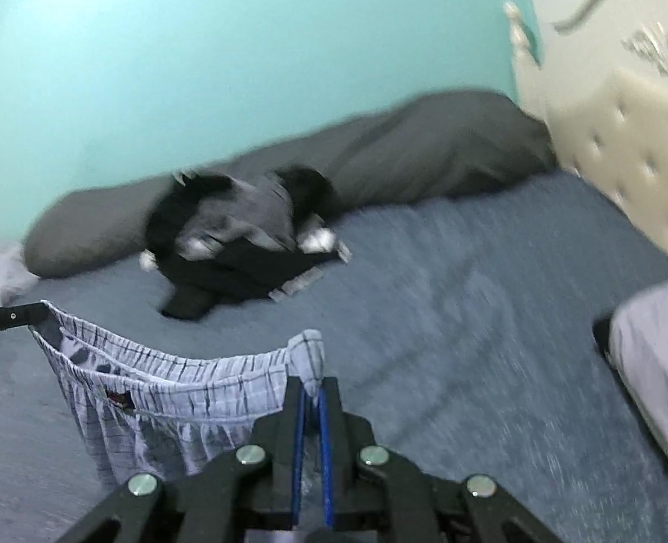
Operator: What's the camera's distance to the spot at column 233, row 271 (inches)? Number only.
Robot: 25.9
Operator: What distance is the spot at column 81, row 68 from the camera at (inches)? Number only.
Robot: 35.8
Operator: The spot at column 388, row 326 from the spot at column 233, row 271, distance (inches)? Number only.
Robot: 12.9
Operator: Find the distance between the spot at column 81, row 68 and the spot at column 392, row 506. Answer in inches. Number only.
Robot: 61.6
